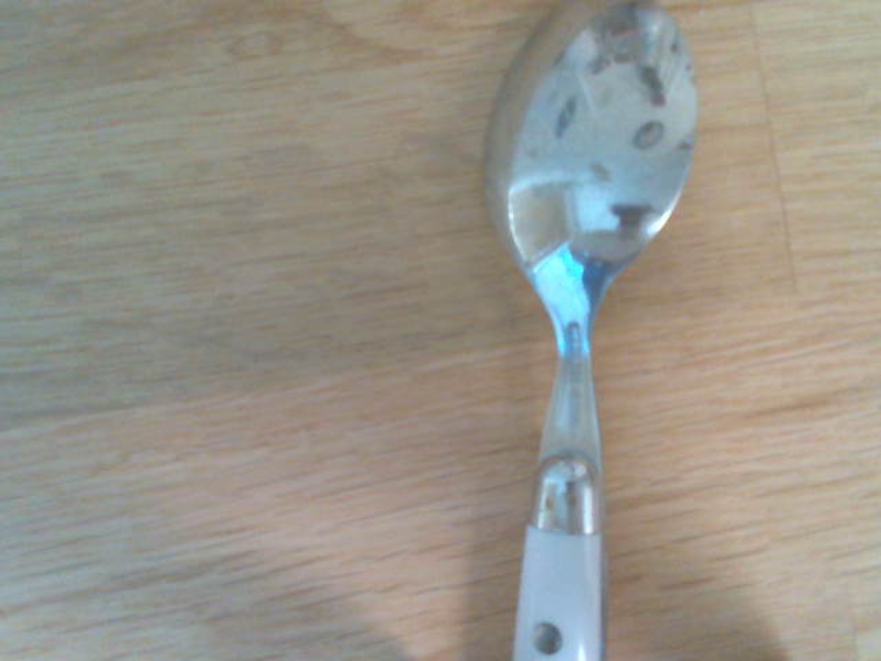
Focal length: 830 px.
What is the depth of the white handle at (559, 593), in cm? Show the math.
True size ≈ 1.3 cm
Edge pixels: (521, 593), (603, 593)
Apparent size = 603 − 521 = 82 px
Distance = focal length × true size / apparent size = 830 × 1.3 / 82 = 13.2 cm
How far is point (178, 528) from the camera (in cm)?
14.4
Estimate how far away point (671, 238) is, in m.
0.15
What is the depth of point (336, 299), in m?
0.14
